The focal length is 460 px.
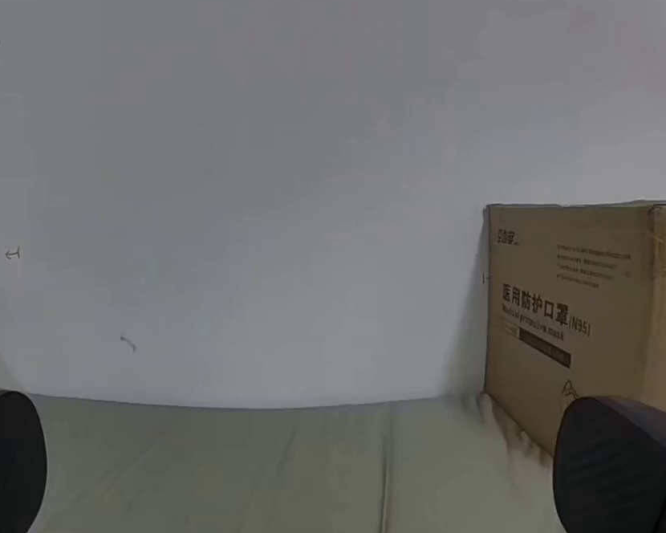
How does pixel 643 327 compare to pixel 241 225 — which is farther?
pixel 241 225

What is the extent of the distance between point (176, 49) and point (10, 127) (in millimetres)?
517

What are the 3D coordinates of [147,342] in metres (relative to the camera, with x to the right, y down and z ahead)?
(-0.463, 0.205, 1.089)

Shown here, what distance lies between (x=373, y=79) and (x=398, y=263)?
46.2 centimetres

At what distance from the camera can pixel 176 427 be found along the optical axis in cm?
98.6

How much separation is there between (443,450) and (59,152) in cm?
114.3

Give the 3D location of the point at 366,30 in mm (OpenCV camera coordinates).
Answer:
(91, -588, 1034)

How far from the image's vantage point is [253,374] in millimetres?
1123

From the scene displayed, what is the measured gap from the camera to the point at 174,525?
635mm

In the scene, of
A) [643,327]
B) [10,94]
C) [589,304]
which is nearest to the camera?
[643,327]

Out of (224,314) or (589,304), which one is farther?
(224,314)

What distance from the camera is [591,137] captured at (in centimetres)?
112.2

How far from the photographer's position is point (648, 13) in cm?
108.1

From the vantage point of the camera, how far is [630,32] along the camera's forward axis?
3.565 ft

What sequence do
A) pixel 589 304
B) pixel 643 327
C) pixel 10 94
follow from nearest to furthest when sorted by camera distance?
1. pixel 643 327
2. pixel 589 304
3. pixel 10 94

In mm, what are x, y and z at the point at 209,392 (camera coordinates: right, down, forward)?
(-307, 328, 1119)

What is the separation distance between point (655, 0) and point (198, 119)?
1493 mm

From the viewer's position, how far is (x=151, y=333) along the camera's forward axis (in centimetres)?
108.8

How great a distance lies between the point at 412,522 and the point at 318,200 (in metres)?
0.729

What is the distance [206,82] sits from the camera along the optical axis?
3.344ft

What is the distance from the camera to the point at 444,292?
114.4 cm

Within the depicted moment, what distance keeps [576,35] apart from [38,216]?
1.576 meters
